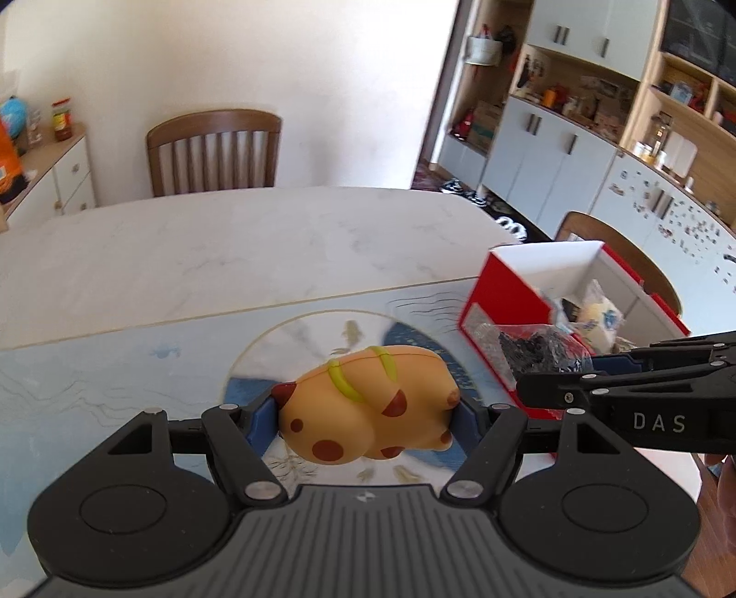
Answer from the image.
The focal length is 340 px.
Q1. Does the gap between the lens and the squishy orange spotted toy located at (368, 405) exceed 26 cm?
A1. No

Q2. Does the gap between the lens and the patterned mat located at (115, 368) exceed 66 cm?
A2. No

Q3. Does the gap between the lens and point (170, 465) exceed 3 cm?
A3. Yes

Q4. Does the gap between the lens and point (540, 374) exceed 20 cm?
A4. No

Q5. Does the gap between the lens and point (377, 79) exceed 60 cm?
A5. Yes

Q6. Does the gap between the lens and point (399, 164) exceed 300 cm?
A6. No

